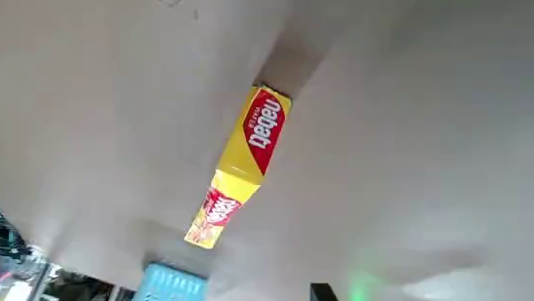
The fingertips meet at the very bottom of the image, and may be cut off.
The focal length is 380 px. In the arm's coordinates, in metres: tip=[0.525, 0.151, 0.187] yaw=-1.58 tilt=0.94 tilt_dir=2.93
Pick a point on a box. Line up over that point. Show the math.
Box: at (239, 164)
Where the gripper would land: (285, 3)
Gap right in the image ≈ -0.009 m
Gap up in the image ≈ -0.085 m
Image right, in the arm's axes = (cos(yaw), sin(yaw)) = (cos(-1.58), sin(-1.58)) = (-0.009, -1.000)
Image up, in the arm's axes = (-sin(yaw), cos(yaw)) = (1.000, -0.009)
Move = gap right × image right + gap up × image up = -0.009 × (-0.009, -1.000) + (-0.085) × (1.000, -0.009) = (-0.085, 0.010) m
Target = tip + move = (0.525, 0.151) + (-0.085, 0.010) = (0.440, 0.161) m
Distance to move = √((-0.085)² + 0.010²) = 0.086 m
Lined up to begin with (within 0.02 m)? 0.086 ≥ 0.02, so no
